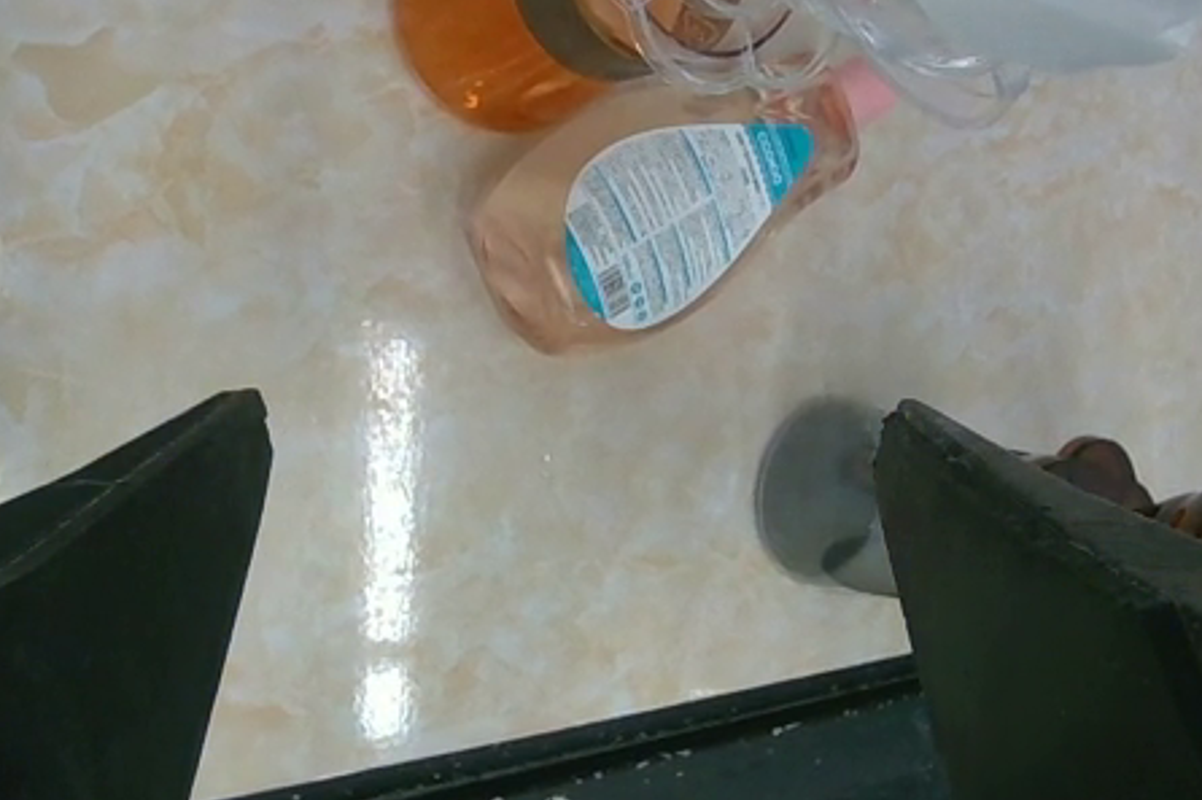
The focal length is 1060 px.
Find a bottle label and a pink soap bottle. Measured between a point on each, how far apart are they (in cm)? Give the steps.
Bottle label: pixel (667, 203), depth ≈ 38.8 cm
Pink soap bottle: pixel (613, 230), depth ≈ 37.7 cm
Offset across the image ≈ 2.3 cm
Depth offset = 38.8 - 37.7 = 1.1 cm
Distance = √(offset across the image² + depth offset²) = √(2.3² + 1.1²) = 2.5 cm
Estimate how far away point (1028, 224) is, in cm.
58.2
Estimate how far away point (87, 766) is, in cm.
9.6
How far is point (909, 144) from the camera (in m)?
0.53
